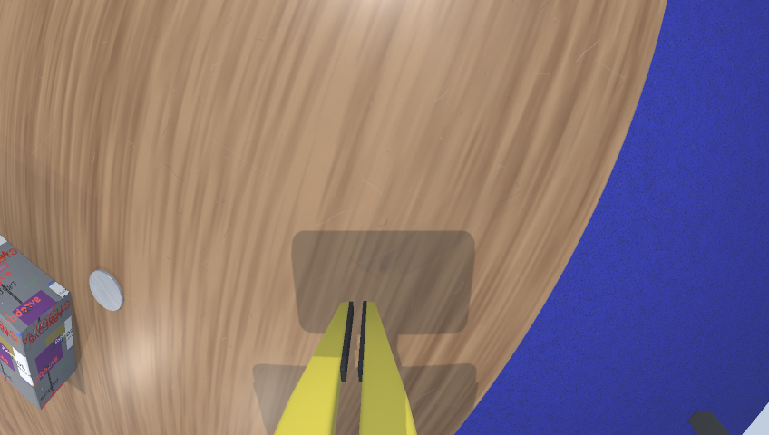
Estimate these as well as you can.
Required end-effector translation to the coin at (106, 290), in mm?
Should be 132 millimetres to the left, 6 millimetres down and 9 millimetres forward.

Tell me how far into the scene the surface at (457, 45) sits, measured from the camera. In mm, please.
About 114 millimetres from the camera.

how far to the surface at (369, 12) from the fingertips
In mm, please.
It measures 108 millimetres.

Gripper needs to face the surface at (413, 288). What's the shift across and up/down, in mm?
Move 22 millimetres to the right and 2 millimetres up.

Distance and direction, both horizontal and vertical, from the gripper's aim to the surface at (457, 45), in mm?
Move 35 millimetres to the right and 96 millimetres up to align with the surface at (457, 45).

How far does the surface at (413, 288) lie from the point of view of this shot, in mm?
It's about 144 millimetres away.

